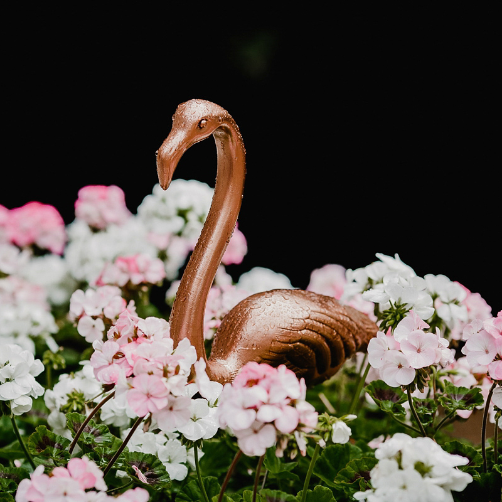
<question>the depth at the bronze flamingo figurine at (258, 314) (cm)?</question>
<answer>140.6 cm.</answer>
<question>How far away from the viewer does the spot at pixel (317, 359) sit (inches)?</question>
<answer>56.2 in.</answer>
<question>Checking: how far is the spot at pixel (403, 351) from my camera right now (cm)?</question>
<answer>113.9 cm.</answer>
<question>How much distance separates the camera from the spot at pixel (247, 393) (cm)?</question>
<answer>101.0 cm.</answer>
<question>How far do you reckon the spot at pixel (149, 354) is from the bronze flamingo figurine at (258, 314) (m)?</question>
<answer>0.352 m.</answer>
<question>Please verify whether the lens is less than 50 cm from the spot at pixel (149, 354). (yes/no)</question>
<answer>No.</answer>
